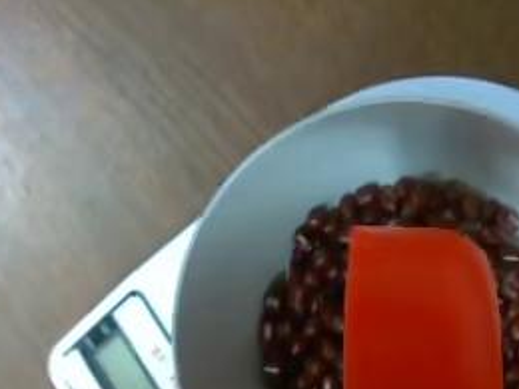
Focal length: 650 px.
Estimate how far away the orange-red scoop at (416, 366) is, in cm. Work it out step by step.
True size: about 2.7 cm
Edges: (344, 366), (502, 366)
Size in the image = 502 - 344 = 158 px
Depth = focal length * true size / size in the image = 650 * 2.7 / 158 = 11.1 cm
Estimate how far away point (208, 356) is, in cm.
18.0
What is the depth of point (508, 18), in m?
0.23
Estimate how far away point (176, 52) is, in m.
0.27
